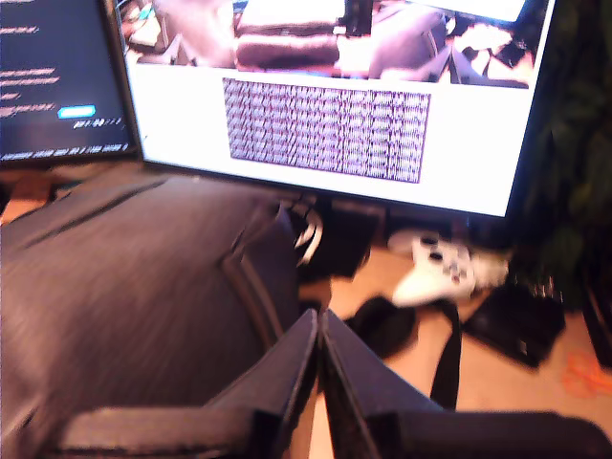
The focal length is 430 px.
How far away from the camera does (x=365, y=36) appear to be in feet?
1.603

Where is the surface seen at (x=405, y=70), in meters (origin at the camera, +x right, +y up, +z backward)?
(0.105, 0.182, -0.489)

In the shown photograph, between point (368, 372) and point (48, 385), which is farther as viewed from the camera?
point (48, 385)

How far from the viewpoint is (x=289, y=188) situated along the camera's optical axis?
2.074 ft

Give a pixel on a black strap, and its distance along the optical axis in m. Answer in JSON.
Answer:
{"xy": [447, 353], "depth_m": 0.499}

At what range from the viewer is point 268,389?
0.084 metres

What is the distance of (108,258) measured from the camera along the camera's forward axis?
1.176 ft

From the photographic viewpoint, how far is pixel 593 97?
443 millimetres

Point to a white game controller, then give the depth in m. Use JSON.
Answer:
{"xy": [441, 267], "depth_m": 0.566}

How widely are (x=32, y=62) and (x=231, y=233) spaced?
42.8 centimetres

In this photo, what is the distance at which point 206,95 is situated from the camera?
603 millimetres

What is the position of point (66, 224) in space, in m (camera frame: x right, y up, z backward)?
(-0.220, 0.007, -0.389)

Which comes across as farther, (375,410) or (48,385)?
(48,385)

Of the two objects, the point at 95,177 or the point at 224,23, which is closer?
the point at 224,23

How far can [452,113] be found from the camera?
493mm

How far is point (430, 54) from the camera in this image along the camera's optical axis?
47.1cm

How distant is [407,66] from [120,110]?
17.27 inches

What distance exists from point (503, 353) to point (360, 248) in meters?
0.258

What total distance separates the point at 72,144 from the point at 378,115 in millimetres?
479
